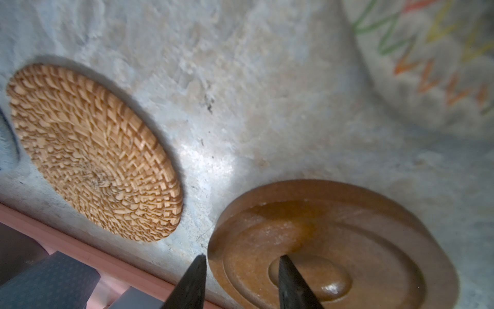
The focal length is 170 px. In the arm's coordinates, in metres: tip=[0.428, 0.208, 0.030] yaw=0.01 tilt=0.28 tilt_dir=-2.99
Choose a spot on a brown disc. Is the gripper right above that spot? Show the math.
Brown disc: at (91, 147)
Where the gripper would land: (237, 260)
Gap right in the picture ≈ -0.078 m
Gap up in the picture ≈ 0.055 m
Picture right, in the arm's axes = (cos(yaw), sin(yaw)) = (cos(0.01), sin(0.01)) = (1.000, 0.010)
Picture up, in the arm's axes = (-sin(yaw), cos(yaw)) = (-0.010, 1.000)
Move = gap right · picture right + gap up · picture up = -0.078 · (1.000, 0.010) + 0.055 · (-0.010, 1.000) = (-0.079, 0.054) m
Goal = tip + move = (0.428, 0.208) + (-0.079, 0.054) = (0.349, 0.262) m
Distance to move = √((-0.079)² + 0.054²) = 0.096 m
Lined up (within 0.02 m)? 0.096 ≥ 0.02, so no
